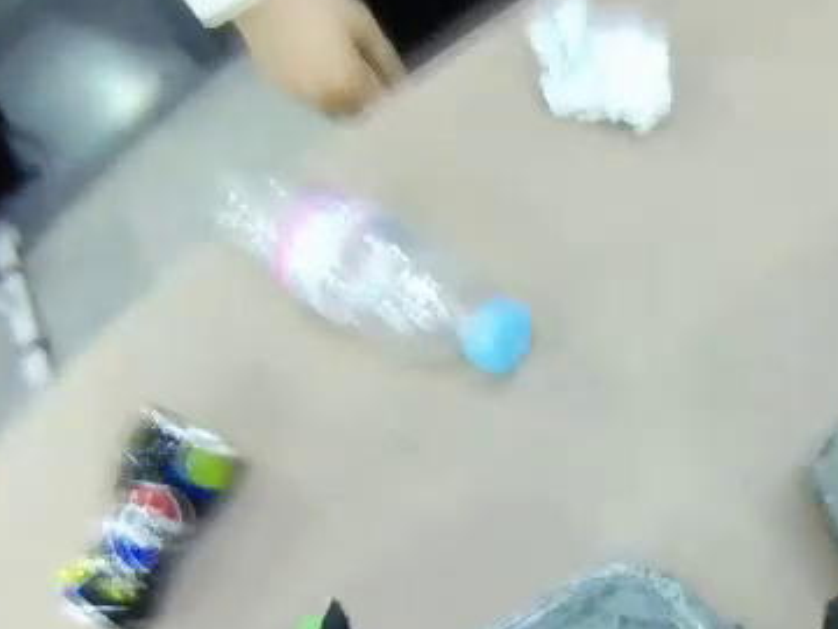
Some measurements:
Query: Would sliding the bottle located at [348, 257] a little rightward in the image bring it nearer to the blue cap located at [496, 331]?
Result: yes
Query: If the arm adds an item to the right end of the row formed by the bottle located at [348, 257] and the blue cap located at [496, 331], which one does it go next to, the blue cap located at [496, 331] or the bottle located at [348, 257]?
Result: the blue cap
